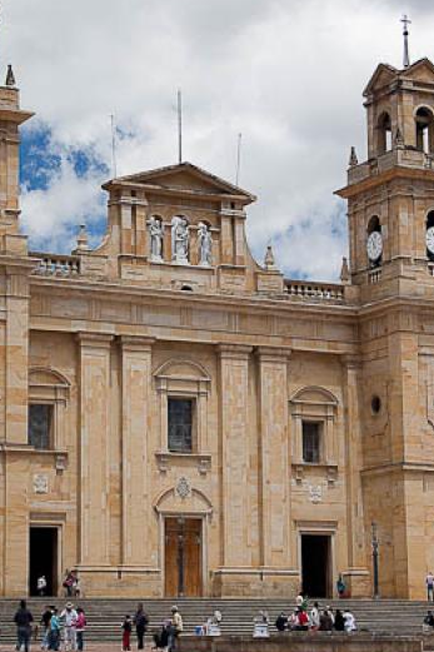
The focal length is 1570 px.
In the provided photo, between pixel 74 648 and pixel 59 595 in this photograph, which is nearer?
pixel 74 648

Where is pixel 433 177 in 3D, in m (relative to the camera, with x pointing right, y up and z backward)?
(7.42, 5.10, -54.25)

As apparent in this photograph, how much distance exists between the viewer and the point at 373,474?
52.6 m

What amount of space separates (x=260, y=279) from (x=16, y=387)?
10.5 m

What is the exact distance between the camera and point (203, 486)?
5045 centimetres

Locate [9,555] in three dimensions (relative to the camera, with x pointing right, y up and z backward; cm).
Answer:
(-599, -660, -4508)

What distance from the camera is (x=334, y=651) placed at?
3005 cm

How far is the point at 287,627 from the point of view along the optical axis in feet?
135

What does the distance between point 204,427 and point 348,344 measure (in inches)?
250

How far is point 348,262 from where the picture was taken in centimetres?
5590

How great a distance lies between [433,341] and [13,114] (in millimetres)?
16025

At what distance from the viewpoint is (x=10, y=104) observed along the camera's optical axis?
4781cm

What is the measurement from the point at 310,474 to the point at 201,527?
4457 millimetres

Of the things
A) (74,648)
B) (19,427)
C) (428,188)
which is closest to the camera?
(74,648)

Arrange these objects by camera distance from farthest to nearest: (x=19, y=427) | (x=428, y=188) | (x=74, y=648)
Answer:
(x=428, y=188), (x=19, y=427), (x=74, y=648)

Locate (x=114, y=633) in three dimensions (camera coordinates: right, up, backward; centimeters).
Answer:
(-278, -835, -4244)

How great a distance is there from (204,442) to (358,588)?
7.16m

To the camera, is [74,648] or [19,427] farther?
[19,427]

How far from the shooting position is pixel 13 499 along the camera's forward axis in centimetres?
4531

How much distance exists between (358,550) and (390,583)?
1.78 meters

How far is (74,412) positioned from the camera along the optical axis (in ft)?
160

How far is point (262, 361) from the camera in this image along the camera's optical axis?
2043 inches

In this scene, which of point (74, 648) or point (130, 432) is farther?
point (130, 432)
